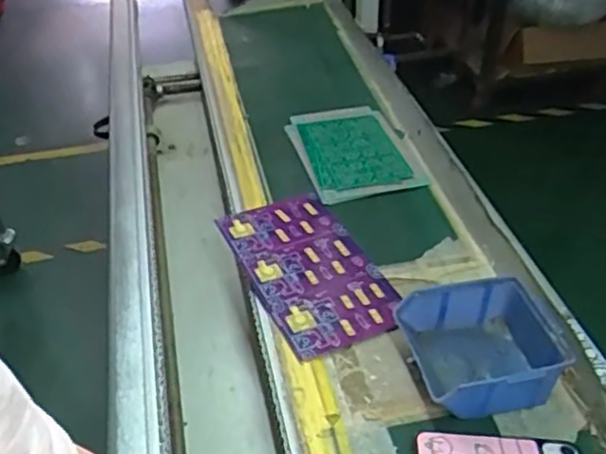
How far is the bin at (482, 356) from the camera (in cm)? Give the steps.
Edges: (458, 282), (516, 409)
Actual size ~ 13.7 cm
Size in the image = sqrt((516 - 458)**2 + (409 - 282)**2) = 140 px
Focal length ~ 640 px
Depth = focal length * actual size / size in the image = 640 * 13.7 / 140 = 62.6 cm
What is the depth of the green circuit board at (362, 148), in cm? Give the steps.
Edges: (296, 124), (412, 177)
Actual size ~ 18.9 cm
Size in the image = sqrt((412 - 296)**2 + (177 - 124)**2) = 128 px
Depth = focal length * actual size / size in the image = 640 * 18.9 / 128 = 94.5 cm
